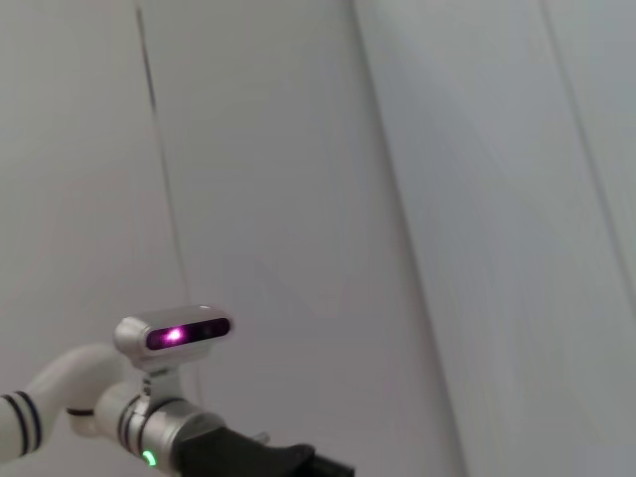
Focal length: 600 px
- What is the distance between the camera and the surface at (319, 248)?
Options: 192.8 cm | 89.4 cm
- 89.4 cm
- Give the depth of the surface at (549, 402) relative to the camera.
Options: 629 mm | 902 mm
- 629 mm
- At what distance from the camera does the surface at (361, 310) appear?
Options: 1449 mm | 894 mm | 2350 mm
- 894 mm
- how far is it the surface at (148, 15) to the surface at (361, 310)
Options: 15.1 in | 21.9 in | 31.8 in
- 21.9 in
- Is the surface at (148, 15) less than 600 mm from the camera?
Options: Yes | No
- No
